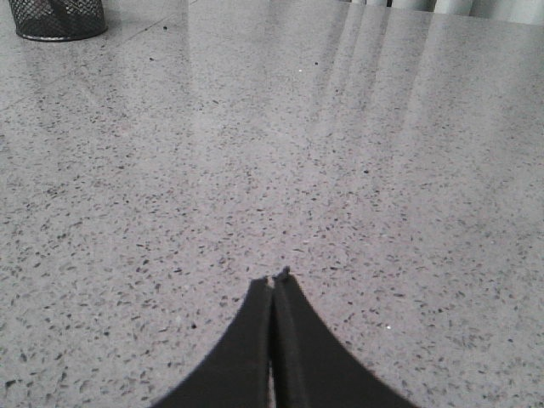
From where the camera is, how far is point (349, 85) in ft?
1.147

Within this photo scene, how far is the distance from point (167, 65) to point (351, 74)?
0.520 ft

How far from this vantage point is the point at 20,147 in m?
0.243

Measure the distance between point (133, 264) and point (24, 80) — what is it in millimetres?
207

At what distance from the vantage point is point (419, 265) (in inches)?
7.68

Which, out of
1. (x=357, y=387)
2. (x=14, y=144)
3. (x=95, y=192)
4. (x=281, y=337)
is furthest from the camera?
(x=14, y=144)

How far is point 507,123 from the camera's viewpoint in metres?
0.315

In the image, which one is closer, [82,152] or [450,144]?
[82,152]

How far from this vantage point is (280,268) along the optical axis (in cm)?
18.8

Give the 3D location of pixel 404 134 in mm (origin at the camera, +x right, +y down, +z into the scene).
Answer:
(94, -41, 291)

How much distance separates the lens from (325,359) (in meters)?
0.073

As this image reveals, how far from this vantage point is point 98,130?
265 millimetres

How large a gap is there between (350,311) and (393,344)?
20 mm

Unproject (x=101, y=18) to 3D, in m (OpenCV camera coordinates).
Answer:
(-0.165, -0.173, 0.415)

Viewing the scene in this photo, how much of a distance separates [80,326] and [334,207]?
5.19 inches

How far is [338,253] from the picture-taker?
0.647ft

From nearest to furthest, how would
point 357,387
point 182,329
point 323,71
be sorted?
point 357,387, point 182,329, point 323,71

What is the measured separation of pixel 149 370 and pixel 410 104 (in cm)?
27.1

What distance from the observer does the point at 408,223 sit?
21.8 cm

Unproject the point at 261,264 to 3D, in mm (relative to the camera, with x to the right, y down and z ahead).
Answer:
(-4, 32, 188)

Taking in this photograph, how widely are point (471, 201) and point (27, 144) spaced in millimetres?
257

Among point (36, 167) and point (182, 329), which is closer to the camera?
point (182, 329)

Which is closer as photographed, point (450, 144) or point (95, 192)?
point (95, 192)
